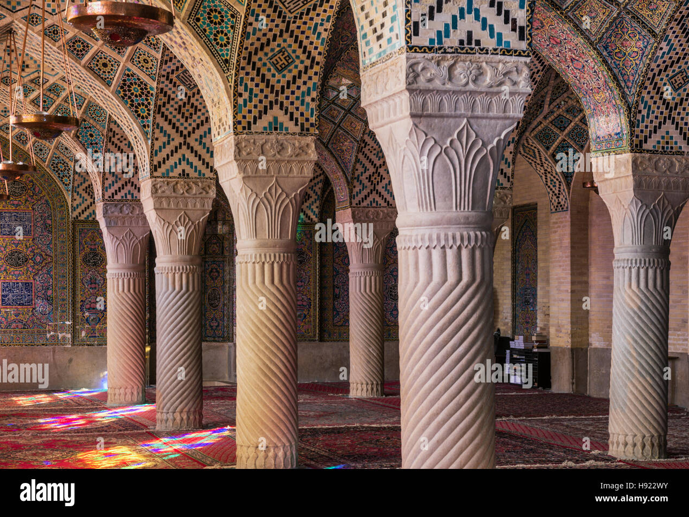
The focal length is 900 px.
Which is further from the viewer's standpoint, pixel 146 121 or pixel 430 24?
pixel 146 121

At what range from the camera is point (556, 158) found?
43.1ft

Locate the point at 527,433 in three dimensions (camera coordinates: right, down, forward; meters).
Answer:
(1.83, 1.76, 9.07)

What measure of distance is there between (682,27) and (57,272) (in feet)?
34.8

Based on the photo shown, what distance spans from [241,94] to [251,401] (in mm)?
2332

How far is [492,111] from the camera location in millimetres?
4157

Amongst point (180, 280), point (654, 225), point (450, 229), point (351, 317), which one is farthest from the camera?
point (351, 317)

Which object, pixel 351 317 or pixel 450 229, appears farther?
pixel 351 317

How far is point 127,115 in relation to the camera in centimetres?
923

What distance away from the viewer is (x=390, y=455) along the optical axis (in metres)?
7.70

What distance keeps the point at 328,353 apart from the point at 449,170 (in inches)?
464

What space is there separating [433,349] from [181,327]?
513 cm

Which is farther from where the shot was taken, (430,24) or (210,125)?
(210,125)

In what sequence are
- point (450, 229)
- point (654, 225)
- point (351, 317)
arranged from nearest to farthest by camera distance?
point (450, 229)
point (654, 225)
point (351, 317)

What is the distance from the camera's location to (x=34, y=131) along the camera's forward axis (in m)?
6.73

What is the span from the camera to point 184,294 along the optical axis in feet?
29.0

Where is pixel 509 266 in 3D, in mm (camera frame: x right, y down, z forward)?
(2777, 136, 15220)

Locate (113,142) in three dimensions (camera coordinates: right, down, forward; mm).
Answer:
(-2910, -1460, 11365)

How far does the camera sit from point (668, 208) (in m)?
7.56

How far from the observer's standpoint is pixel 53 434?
31.2 ft

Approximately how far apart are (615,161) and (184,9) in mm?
3751

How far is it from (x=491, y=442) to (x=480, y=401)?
7.8 inches

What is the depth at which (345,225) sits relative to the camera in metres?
13.0
